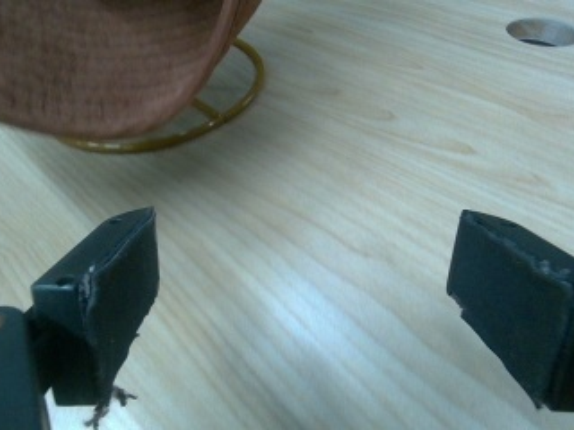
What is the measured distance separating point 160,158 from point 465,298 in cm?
17.7

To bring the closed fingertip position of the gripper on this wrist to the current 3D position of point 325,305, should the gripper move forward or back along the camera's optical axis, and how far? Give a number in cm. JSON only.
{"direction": "forward", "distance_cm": 4.2}

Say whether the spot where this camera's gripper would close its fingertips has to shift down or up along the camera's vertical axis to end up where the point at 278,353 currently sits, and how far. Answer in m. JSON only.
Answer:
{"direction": "down", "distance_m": 0.042}

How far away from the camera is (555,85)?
0.26 meters

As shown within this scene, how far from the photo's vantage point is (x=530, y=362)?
0.248 ft

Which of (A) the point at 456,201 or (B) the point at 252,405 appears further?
(A) the point at 456,201

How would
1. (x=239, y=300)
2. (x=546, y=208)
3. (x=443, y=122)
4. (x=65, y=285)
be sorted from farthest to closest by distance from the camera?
(x=443, y=122) → (x=546, y=208) → (x=239, y=300) → (x=65, y=285)

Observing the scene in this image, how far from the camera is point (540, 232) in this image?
0.18 metres

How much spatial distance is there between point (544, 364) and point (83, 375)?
0.272 ft

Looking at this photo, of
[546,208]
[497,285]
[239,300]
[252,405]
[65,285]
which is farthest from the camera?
[546,208]

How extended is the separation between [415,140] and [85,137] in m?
0.17

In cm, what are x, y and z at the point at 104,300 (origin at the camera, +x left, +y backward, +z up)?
(3.3, -6.9, -1.6)

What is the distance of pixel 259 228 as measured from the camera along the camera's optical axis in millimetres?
182

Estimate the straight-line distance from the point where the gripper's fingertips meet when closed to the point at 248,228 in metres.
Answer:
0.07

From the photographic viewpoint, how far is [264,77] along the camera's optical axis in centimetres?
27.4

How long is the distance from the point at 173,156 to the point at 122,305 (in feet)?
0.51

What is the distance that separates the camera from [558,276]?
0.07m

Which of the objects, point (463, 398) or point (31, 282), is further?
point (31, 282)

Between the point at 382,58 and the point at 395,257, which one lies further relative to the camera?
the point at 382,58

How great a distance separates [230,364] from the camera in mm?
139

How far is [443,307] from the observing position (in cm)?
15.3

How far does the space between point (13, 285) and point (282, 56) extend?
23.4cm

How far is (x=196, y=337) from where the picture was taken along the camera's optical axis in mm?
146

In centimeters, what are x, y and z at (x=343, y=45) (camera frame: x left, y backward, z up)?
(-4.3, -30.5, 13.2)

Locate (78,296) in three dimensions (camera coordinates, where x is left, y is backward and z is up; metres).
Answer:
(0.035, -0.063, -0.014)

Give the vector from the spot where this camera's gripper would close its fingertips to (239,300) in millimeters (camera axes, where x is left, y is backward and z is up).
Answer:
(22, -44, -26)
